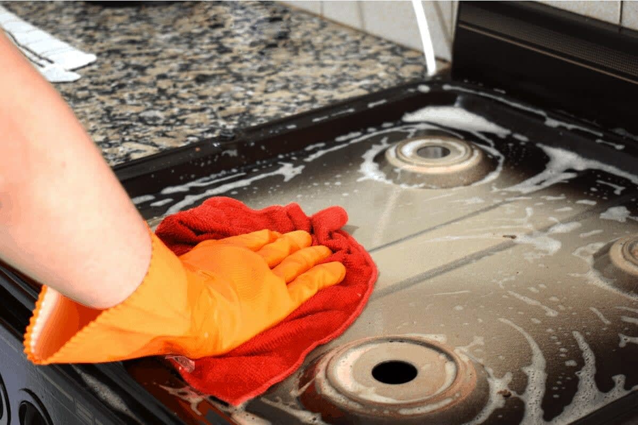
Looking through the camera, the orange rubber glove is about 95.8 cm away.
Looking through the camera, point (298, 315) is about 105.1 cm away.
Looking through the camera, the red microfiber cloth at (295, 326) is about 103.5 cm away.
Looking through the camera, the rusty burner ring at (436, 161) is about 131.5 cm away.
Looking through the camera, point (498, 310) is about 107.4 cm away.
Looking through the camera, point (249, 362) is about 99.3 cm away.
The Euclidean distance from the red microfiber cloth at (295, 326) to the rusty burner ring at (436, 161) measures 35.8 cm.
